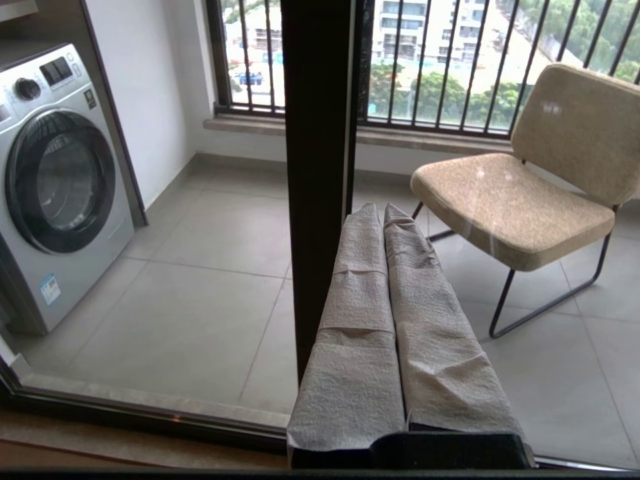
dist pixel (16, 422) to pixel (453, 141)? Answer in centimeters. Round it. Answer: 200 centimeters
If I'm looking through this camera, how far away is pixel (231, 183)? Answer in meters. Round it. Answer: 2.22 meters
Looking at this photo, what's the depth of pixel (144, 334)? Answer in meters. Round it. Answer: 1.54 meters
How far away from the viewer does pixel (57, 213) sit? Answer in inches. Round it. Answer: 56 inches
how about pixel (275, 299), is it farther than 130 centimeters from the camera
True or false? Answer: true
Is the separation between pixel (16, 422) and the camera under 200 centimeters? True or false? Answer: true
